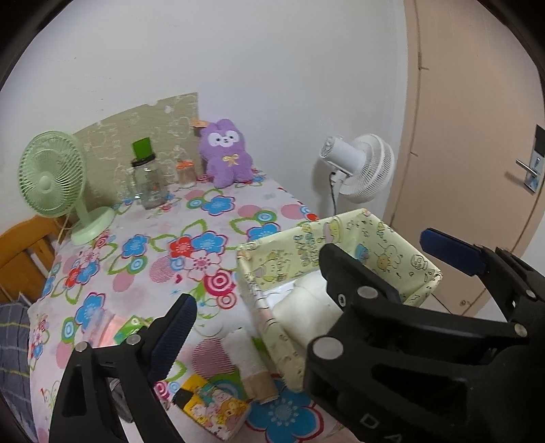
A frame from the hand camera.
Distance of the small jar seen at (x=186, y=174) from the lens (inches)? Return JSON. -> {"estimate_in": 22.1}
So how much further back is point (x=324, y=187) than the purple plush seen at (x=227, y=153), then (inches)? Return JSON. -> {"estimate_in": 16.6}
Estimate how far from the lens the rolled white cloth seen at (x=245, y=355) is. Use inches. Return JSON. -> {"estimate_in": 8.3}
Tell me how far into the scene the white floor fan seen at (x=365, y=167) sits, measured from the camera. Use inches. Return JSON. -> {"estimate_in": 27.0}
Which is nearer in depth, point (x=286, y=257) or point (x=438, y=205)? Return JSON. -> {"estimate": "point (x=286, y=257)"}
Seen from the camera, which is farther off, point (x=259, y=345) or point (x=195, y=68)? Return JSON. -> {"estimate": "point (x=195, y=68)"}
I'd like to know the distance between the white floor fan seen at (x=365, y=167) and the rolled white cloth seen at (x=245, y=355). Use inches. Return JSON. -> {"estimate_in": 28.1}
